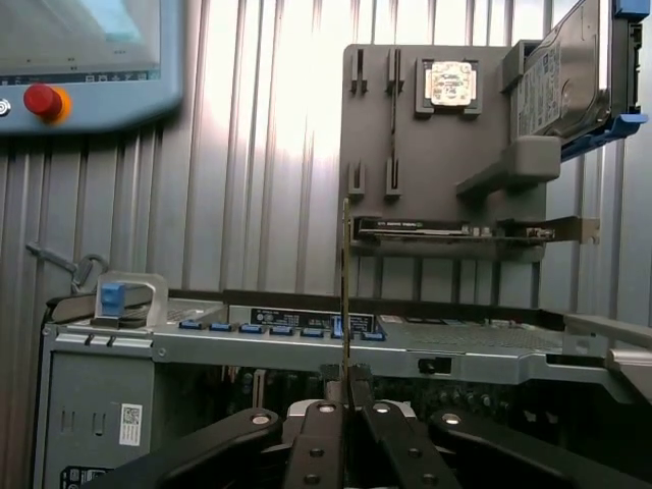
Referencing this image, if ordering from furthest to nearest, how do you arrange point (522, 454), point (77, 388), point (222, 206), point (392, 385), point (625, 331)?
point (222, 206) → point (392, 385) → point (625, 331) → point (77, 388) → point (522, 454)

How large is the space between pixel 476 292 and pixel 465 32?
0.886 feet

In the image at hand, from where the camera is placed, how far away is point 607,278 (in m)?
0.402

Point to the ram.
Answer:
(346,286)

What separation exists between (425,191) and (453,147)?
5.3cm

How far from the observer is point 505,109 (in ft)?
1.313

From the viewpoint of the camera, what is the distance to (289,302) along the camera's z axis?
39.4 centimetres

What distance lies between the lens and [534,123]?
1.130ft

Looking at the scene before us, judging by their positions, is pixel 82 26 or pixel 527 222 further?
pixel 82 26

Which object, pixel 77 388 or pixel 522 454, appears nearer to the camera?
pixel 522 454

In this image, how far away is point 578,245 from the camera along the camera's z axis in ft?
1.325

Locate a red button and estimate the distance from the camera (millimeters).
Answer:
(41, 100), 365 millimeters

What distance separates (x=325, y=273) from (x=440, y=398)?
16.3 cm

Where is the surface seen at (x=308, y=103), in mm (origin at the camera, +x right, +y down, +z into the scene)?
(-17, -151, 414)

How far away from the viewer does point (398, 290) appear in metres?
0.407

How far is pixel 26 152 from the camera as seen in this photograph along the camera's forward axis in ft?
1.373

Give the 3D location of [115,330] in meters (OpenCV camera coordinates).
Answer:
(-0.131, 0.051, 0.249)

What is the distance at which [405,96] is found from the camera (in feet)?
1.321

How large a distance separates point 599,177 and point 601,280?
0.105 meters
